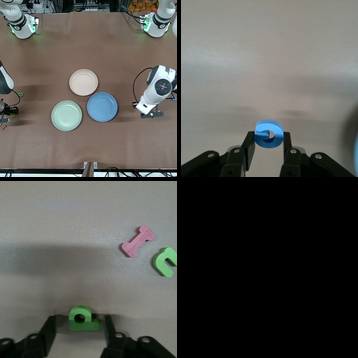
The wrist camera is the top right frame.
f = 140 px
- From this vantage point, how far off is pixel (295, 39) (millimetres)?
- Approximately 209 millimeters.
- Can you measure pixel (246, 47) to pixel (185, 17) (millimetres)?
- Approximately 100 millimeters.
- Where along the depth axis is the blue rounded letter at (268, 134), counting from the camera (millimetres)?
- Approximately 146 millimeters.
- From the camera, how far is pixel (322, 85) (millimetres)?
- Approximately 214 millimeters.
- How far from the camera would you say pixel (185, 17) is (millimetres)?
- Approximately 217 millimeters.
- Taking 100 millimeters as the threshold, is pixel (235, 141) beyond it from the camera? True or false?
- True.
